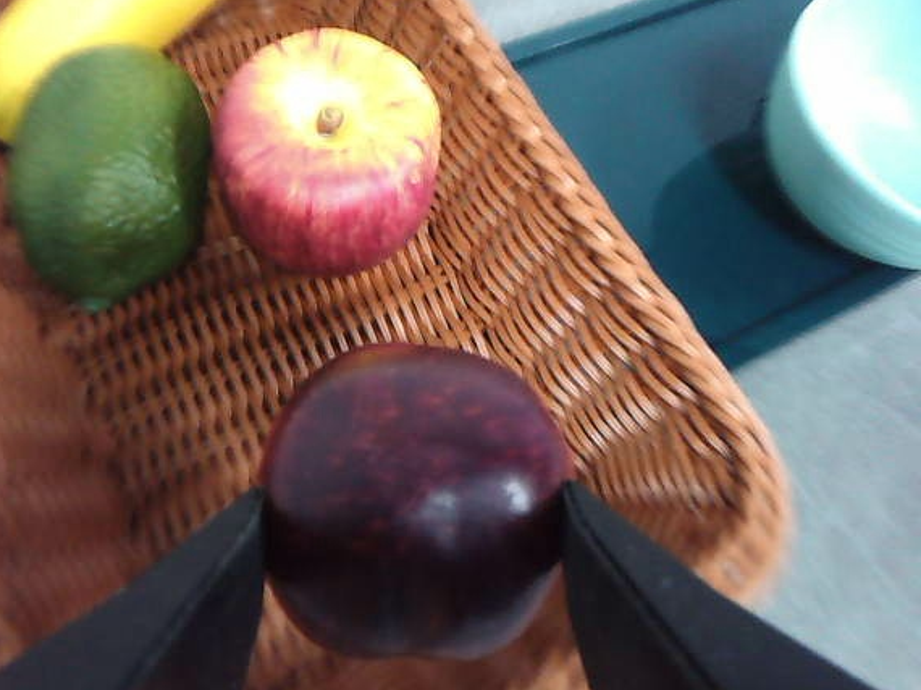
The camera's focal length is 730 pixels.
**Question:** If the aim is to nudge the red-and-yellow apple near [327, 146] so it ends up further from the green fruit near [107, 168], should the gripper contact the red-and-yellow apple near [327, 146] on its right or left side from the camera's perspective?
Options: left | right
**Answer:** left

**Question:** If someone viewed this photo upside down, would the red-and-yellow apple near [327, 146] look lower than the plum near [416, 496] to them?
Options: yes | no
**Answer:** yes

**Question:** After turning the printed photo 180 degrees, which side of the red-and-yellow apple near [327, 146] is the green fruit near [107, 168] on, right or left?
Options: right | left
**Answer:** right

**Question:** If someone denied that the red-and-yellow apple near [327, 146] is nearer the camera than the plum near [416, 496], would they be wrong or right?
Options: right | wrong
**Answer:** right

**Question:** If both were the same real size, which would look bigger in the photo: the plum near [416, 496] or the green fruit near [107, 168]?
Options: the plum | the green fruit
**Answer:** the plum

